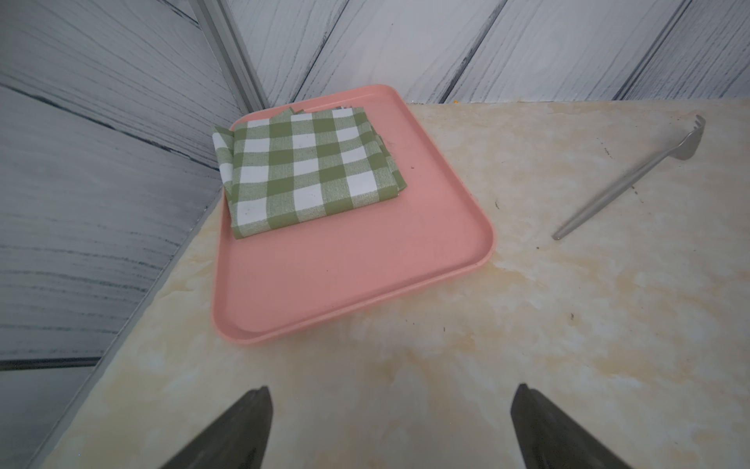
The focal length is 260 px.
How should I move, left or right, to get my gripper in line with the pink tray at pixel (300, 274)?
Left

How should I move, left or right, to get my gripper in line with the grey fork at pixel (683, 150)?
Right

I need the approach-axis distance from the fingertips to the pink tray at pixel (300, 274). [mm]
Approximately 111 mm

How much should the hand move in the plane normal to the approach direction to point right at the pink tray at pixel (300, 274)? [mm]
Left 63 mm / down 24 mm

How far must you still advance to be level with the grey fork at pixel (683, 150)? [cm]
Approximately 20.0 cm

